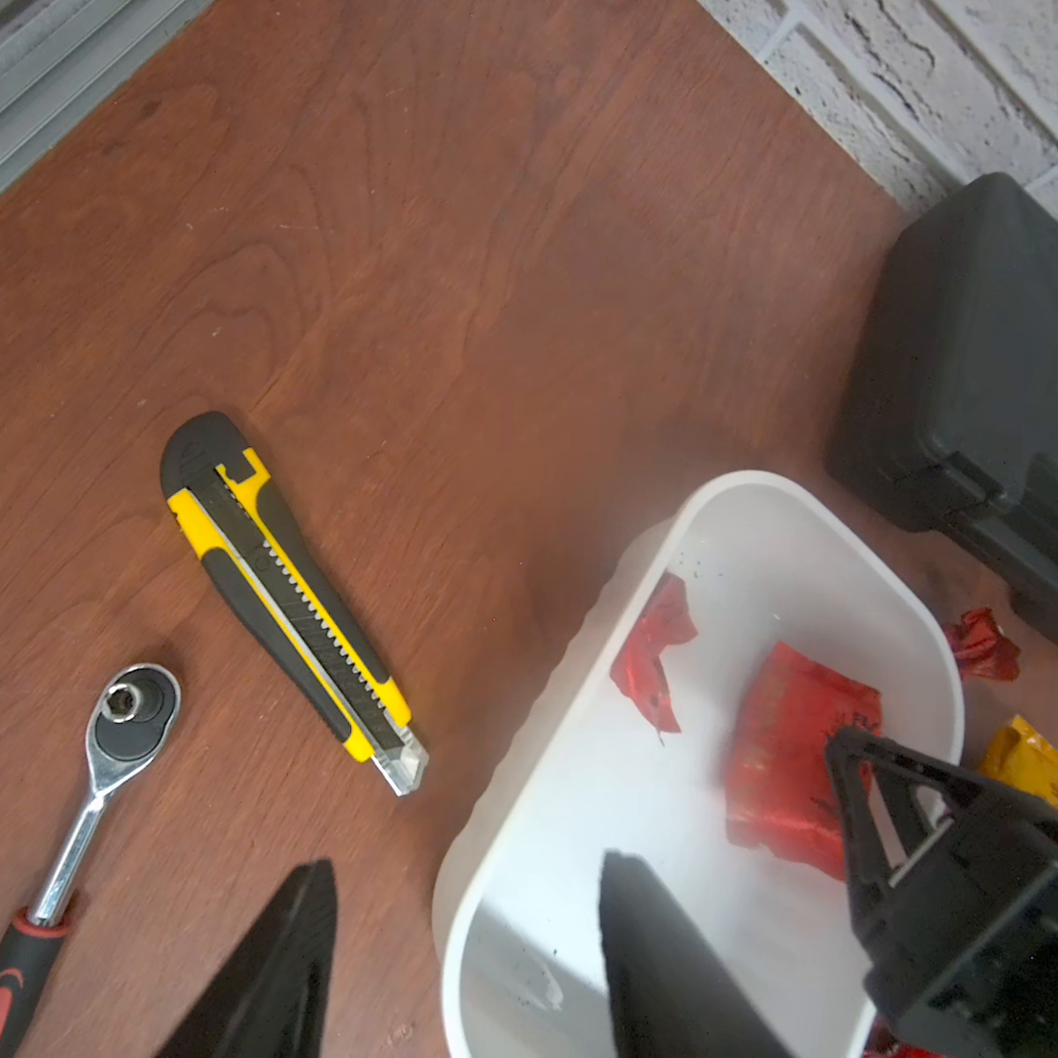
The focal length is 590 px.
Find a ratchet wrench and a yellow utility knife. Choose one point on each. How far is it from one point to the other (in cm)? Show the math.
Ratchet wrench: at (136, 711), depth ≈ 19.7 cm
Yellow utility knife: at (230, 509), depth ≈ 23.5 cm
Offset in the image plane ≈ 6.6 cm
Depth offset = 23.5 − 19.7 = 3.8 cm
Total distance = √(offset in the image plane² + depth offset²) = √(6.6² + 3.8²) = 7.6 cm
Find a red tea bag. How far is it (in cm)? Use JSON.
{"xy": [800, 699], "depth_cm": 28.2}
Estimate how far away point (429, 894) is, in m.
0.251
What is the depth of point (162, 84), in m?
0.279
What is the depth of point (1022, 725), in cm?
33.7
